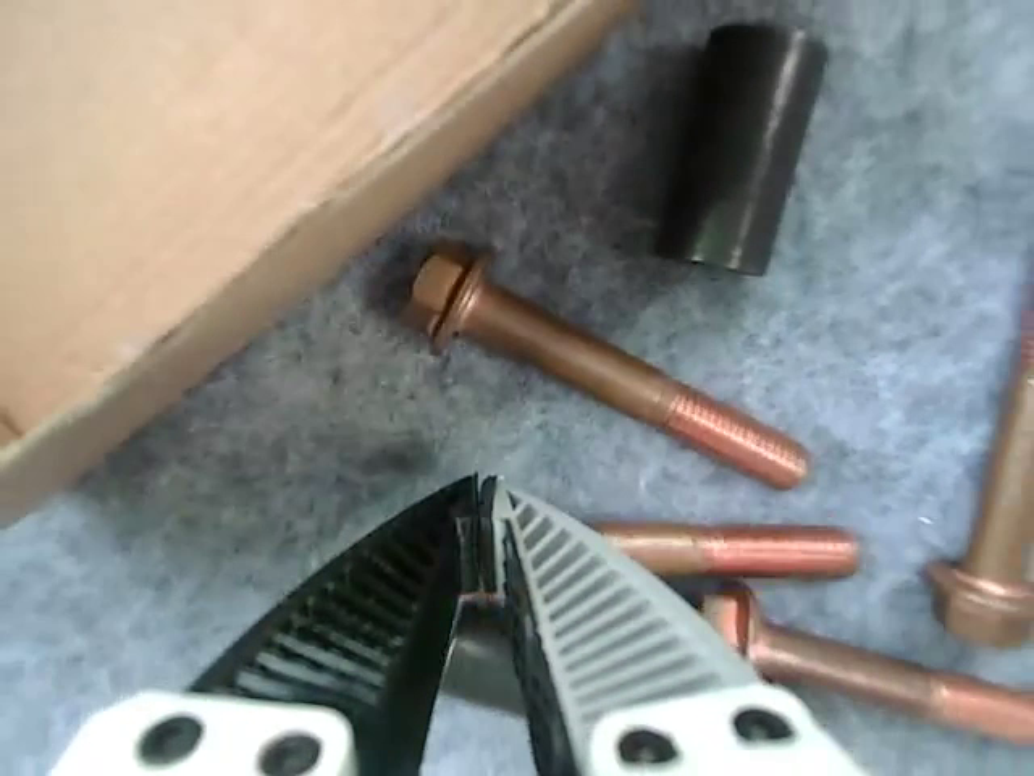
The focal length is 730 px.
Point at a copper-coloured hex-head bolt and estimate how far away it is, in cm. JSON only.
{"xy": [454, 299], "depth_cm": 11.1}
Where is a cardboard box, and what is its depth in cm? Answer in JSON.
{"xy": [199, 152], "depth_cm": 11.8}
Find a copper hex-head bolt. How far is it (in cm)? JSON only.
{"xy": [986, 594], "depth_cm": 11.6}
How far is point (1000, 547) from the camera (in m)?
0.116
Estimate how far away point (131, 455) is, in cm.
13.3
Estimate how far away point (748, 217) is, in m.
0.101
